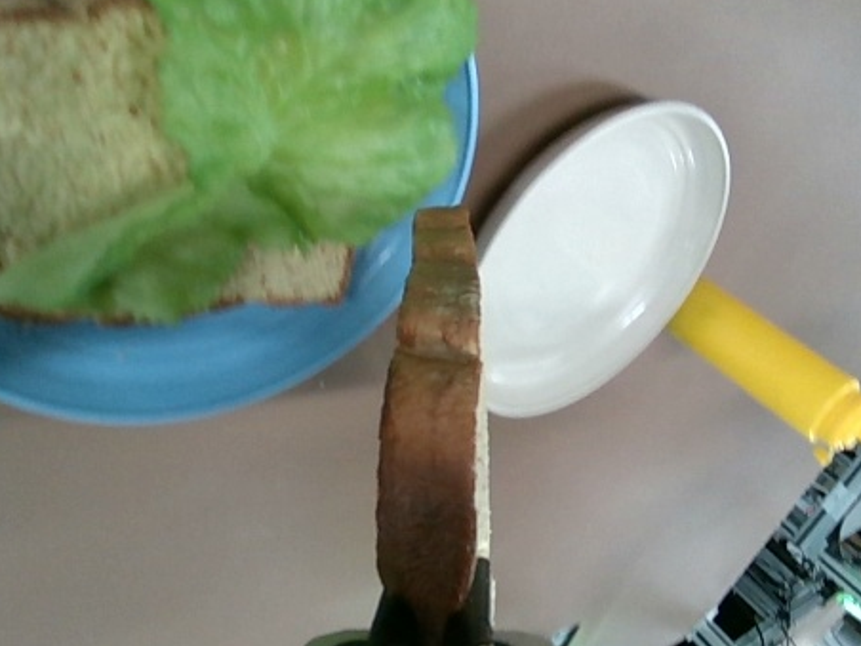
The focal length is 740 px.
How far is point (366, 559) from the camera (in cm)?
48.2
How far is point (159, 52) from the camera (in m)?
0.207
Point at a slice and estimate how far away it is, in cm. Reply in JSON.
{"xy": [433, 498], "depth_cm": 12.7}
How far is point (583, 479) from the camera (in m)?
0.636
